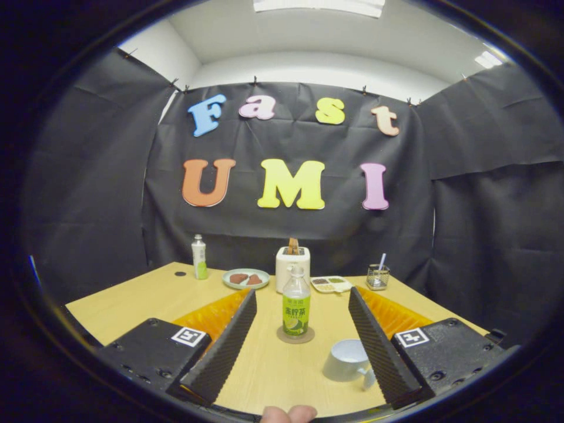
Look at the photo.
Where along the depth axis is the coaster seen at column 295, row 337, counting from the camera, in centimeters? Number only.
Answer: 34.2
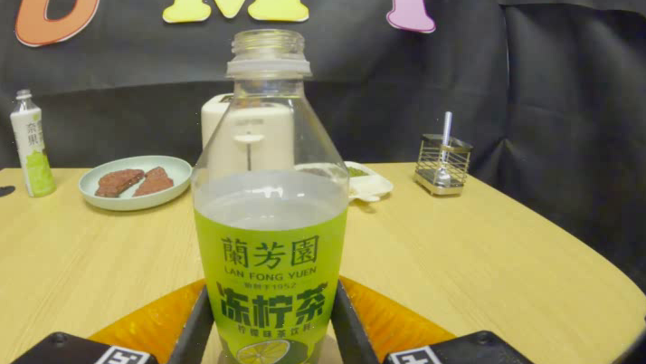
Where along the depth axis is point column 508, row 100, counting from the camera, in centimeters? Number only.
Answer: 81.6
